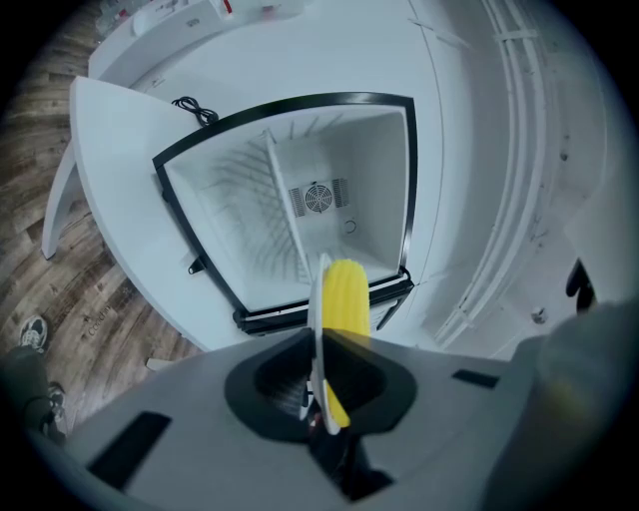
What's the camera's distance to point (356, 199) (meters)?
Approx. 0.461 meters.
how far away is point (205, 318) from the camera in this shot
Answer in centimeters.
Approx. 25.2 centimeters.
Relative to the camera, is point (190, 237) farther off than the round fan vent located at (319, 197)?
No.
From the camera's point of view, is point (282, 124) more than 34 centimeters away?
No.
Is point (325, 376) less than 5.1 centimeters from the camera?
No.
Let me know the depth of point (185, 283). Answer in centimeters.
Approx. 22.4 centimeters.
